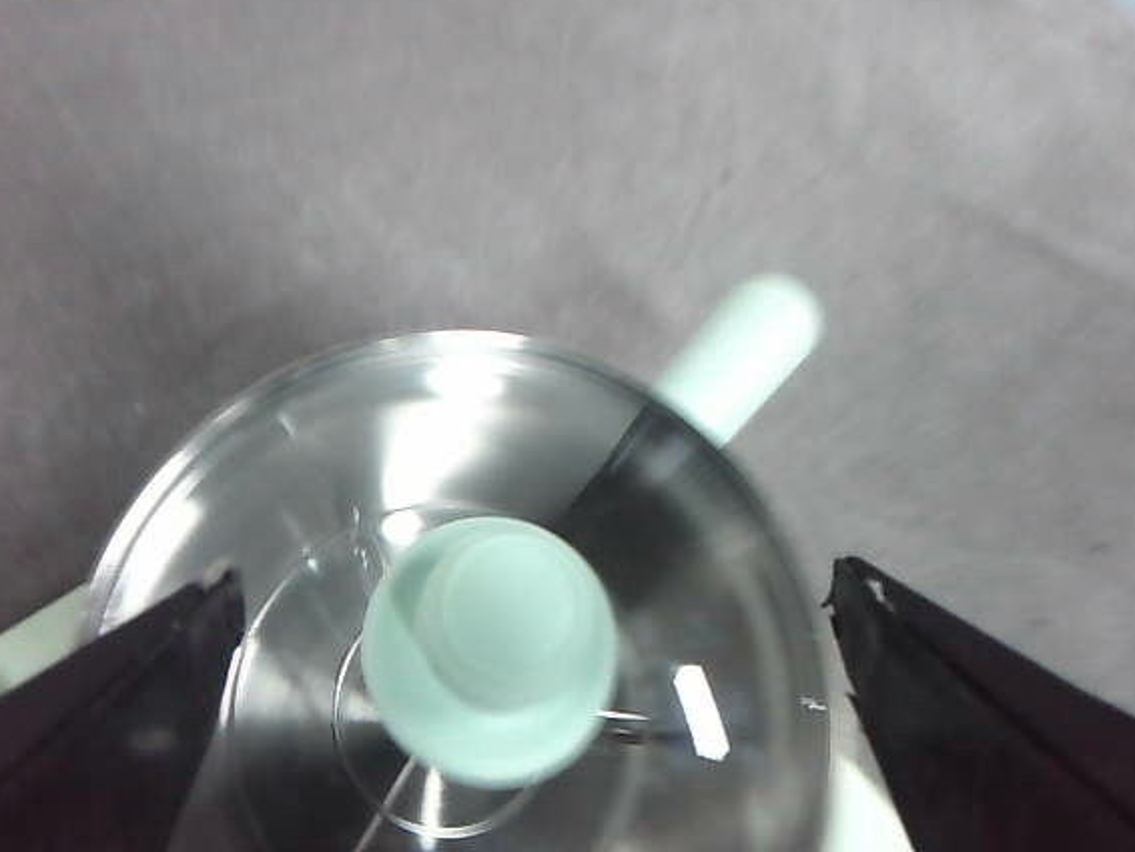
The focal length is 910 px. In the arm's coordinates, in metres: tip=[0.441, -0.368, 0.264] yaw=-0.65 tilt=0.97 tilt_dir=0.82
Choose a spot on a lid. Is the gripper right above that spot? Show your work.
Lid: pixel (333, 470)
Going straight down, the gripper lands at: (509, 679)
Gap right in the picture ~ -0.040 m
Gap up in the picture ~ 0.063 m
Picture right, in the arm's axes = (cos(yaw), sin(yaw)) = (cos(-0.65), sin(-0.65)) = (0.796, -0.605)
Picture up, in the arm's axes = (-sin(yaw), cos(yaw)) = (0.605, 0.796)
Move = gap right * picture right + gap up * picture up = -0.040 * (0.796, -0.605) + 0.063 * (0.605, 0.796) = (0.006, 0.074) m
New position = tip + move = (0.441, -0.368) + (0.006, 0.074) = (0.447, -0.294) m
Distance to move = sqrt(0.006**2 + 0.074**2) = 0.074 m
Lined up (within 0.02 m)? 0.074 >= 0.02, so no
